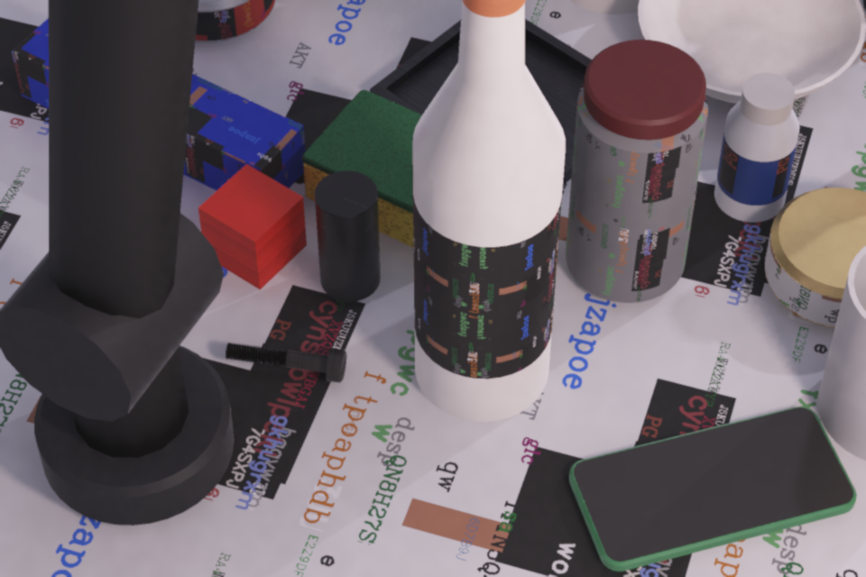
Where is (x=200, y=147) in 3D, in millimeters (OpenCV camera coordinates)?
(-139, -85, 1209)

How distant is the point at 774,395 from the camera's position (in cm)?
113.6

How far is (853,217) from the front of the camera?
1.174 metres

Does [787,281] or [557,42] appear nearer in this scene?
[787,281]

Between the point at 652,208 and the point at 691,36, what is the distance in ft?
0.798

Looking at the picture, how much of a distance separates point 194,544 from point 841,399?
1.168ft

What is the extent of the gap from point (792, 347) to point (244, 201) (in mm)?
326

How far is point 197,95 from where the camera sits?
4.033 feet

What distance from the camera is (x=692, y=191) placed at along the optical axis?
1.122m

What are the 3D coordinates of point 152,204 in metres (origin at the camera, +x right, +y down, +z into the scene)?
(-0.126, -0.038, 0.905)

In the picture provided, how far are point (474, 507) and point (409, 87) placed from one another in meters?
0.318

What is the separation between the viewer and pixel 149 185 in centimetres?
89.1

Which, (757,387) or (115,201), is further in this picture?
(757,387)

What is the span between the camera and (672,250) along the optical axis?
1147 mm

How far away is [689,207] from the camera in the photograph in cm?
113.2

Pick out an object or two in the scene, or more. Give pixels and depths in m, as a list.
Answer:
- jar [635, 169]: 1.083 m
- block [253, 225]: 1.159 m

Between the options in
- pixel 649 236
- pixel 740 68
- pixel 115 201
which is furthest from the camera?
pixel 740 68

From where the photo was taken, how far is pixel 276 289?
1185 millimetres
